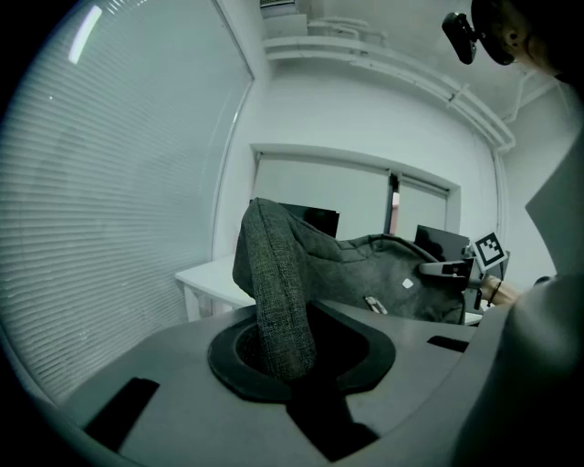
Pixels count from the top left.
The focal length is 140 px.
Depth comparison between pixel x=307, y=153 and pixel x=219, y=139: which is farther? Format: JSON
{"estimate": "pixel x=307, y=153"}
Find the distance between pixel x=342, y=163 and the camera. Use meters. Format: JSON
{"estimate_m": 1.193}
Judge whether pixel x=303, y=108 lies more than 0.7m away from the camera. Format: JSON
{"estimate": true}
Between pixel x=307, y=153 and pixel x=342, y=163, what's the distance (meters)? Format: JSON
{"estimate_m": 0.344}
Taking depth into account, what's the distance between pixel x=219, y=139 and pixel x=303, y=191 (meters)? Format: JSON
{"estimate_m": 0.818}
Give the depth of pixel x=303, y=191 relative to the camera. Use meters. Format: JSON
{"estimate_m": 1.252}
